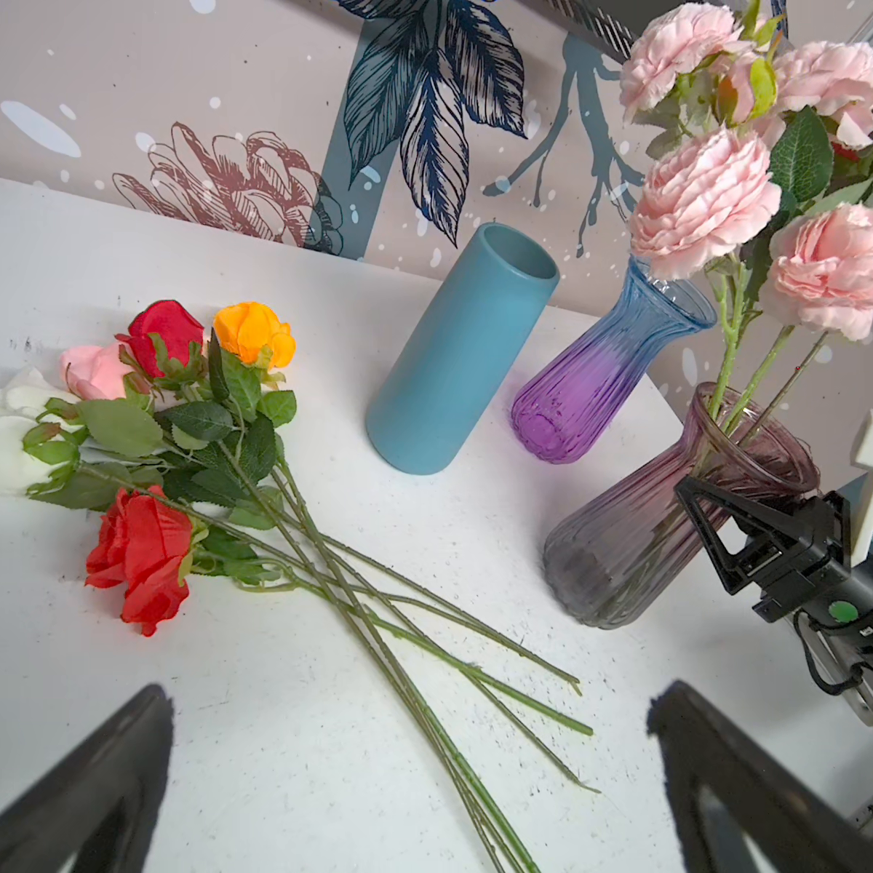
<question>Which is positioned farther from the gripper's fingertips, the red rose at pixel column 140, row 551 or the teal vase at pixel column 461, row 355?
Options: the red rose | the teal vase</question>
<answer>the teal vase</answer>
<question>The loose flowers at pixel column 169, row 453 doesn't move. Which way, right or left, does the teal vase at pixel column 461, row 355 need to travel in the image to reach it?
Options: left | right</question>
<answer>left</answer>
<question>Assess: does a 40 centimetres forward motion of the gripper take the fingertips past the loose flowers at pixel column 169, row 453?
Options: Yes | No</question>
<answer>Yes</answer>
